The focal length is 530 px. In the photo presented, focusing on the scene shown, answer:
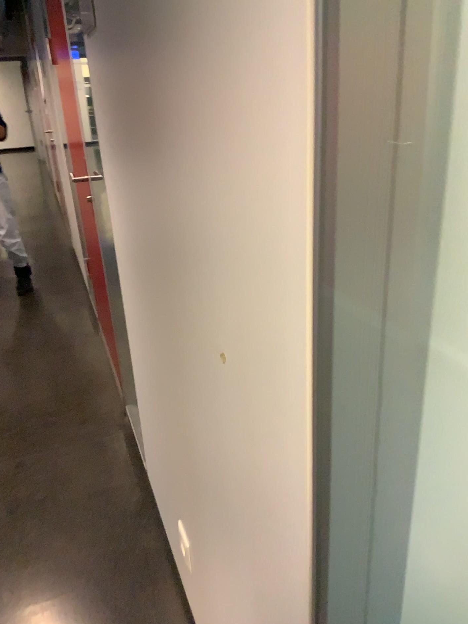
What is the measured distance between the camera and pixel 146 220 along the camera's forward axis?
3.20 ft

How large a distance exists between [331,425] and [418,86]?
248mm

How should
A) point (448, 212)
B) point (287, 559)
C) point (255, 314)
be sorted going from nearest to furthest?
1. point (448, 212)
2. point (255, 314)
3. point (287, 559)

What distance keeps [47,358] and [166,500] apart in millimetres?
1732

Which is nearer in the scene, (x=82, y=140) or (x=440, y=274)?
(x=440, y=274)

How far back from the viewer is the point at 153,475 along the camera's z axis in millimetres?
1610

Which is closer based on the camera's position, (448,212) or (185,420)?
(448,212)

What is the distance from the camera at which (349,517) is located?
1.44 ft

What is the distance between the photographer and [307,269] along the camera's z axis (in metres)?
0.38

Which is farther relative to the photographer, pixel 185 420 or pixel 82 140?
pixel 82 140

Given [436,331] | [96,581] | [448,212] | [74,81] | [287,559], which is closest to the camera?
[448,212]

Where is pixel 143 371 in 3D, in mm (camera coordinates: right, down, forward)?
(-227, 149, 1339)

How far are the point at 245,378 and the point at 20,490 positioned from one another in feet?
5.72

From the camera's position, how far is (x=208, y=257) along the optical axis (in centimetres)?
63

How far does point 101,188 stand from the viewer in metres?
2.12

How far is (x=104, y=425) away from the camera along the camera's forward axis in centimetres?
236

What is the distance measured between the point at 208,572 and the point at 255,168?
87 cm

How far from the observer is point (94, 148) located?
194 centimetres

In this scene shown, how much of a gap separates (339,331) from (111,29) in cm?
90

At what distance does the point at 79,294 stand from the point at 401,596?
12.0ft

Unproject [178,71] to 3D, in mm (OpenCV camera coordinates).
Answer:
(-64, -277, 607)

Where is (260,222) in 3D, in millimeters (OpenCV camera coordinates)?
(22, -76, 451)

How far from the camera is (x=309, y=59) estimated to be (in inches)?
12.9
